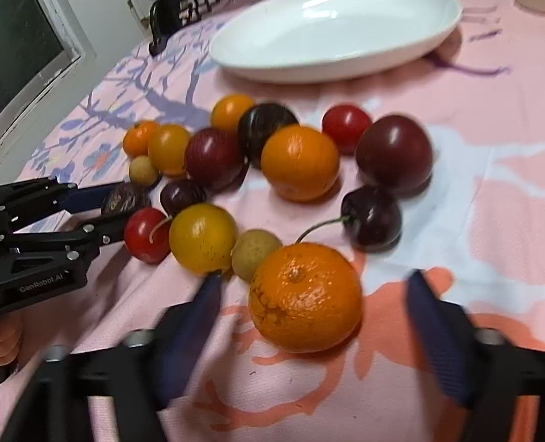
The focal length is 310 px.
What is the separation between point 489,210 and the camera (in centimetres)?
12.6

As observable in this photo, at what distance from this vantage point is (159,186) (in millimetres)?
227

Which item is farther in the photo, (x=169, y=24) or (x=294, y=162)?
(x=169, y=24)

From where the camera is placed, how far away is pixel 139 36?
120.6cm

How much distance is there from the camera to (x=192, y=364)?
0.090 metres

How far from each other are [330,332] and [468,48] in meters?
0.260

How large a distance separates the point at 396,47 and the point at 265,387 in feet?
0.689

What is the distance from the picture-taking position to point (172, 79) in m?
0.345

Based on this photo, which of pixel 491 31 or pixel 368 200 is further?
pixel 491 31

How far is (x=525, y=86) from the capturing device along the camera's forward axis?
6.19 inches

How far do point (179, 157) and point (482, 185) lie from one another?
0.628ft

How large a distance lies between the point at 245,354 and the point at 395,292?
7.2 centimetres

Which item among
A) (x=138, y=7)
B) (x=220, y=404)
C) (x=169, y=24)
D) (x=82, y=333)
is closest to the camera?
(x=220, y=404)

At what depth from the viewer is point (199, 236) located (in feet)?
0.473

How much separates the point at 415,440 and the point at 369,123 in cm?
16.0

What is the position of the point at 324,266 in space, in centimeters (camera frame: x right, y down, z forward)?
(1.8, 1.7, 11.1)

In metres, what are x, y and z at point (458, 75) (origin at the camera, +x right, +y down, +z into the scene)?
(0.140, -0.111, 0.188)

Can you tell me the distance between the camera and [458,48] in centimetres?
20.7

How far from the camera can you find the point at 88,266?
15.7 cm

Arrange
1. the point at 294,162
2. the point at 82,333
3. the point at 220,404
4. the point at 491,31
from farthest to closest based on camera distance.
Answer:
the point at 491,31, the point at 82,333, the point at 294,162, the point at 220,404

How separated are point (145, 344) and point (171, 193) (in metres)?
0.110

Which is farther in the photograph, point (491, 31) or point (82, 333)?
point (491, 31)

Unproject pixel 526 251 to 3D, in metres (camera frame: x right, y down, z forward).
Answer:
(0.114, 0.017, 0.107)
